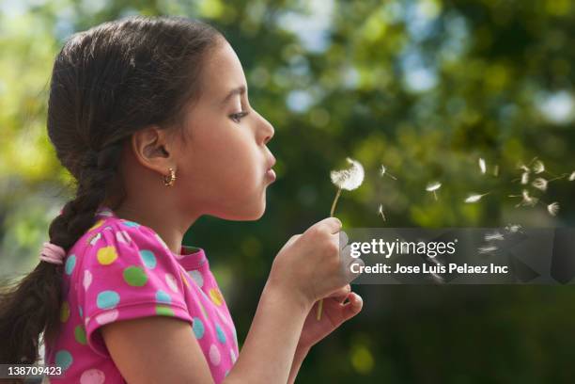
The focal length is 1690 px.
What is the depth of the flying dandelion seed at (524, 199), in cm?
161.2
